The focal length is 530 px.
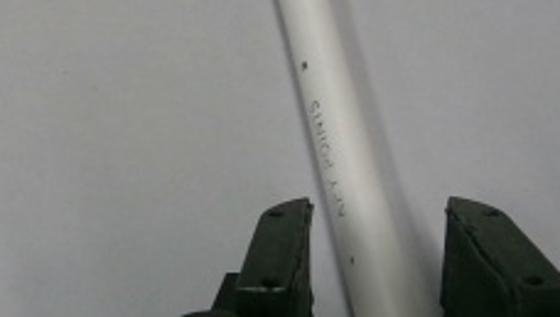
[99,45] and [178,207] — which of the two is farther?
[99,45]

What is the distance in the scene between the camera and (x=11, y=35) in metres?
0.152

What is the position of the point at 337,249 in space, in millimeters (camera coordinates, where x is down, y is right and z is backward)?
(21, 13, -118)

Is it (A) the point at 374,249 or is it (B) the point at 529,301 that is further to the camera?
(A) the point at 374,249

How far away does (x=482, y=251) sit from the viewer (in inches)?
3.02

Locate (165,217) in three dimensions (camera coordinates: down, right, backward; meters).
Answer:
(0.014, -0.026, -0.127)

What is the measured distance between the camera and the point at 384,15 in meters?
0.143

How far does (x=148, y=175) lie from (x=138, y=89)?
2.4 centimetres

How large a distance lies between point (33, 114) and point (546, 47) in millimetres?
132

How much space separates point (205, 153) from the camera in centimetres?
13.2

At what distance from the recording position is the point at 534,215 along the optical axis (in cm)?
11.8

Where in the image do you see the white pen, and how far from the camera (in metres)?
[354,217], 0.112 metres

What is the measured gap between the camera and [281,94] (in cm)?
13.7

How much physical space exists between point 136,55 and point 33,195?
4.4cm

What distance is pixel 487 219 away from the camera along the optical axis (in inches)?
3.34

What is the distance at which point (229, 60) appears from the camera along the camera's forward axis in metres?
0.142

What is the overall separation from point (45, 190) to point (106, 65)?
0.036 metres
